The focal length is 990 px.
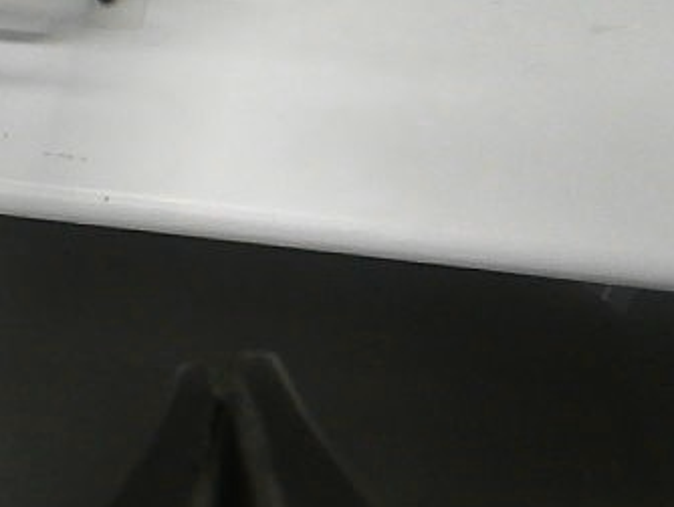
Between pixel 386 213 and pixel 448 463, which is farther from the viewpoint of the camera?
pixel 448 463

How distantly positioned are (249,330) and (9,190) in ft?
2.529

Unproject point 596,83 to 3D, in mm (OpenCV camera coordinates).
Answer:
(121, -80, 481)

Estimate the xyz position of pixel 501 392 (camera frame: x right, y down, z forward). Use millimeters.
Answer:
(185, 157, 1193)

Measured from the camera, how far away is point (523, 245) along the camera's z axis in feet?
1.451

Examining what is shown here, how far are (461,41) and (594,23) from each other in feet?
0.215

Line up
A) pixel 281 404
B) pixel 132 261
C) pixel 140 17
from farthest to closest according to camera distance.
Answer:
pixel 132 261
pixel 140 17
pixel 281 404

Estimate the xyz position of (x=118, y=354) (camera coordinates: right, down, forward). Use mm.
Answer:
(-265, 123, 1197)

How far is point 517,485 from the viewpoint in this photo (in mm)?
1153

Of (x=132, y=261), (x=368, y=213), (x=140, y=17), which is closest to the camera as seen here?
(x=368, y=213)

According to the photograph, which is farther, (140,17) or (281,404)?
(140,17)

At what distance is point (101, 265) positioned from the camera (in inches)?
45.06

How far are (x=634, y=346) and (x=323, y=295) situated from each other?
36.5cm

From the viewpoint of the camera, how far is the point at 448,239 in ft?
1.447

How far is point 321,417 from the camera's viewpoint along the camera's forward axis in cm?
117.2

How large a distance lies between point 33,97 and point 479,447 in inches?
32.43

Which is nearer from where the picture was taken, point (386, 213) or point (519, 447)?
point (386, 213)

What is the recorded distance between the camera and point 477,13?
495 mm

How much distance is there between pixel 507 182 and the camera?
455 mm

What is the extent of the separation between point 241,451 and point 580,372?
115.6 cm

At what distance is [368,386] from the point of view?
118.4 cm

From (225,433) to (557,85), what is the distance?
41.2 centimetres

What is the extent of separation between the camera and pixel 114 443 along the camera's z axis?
3.799 feet
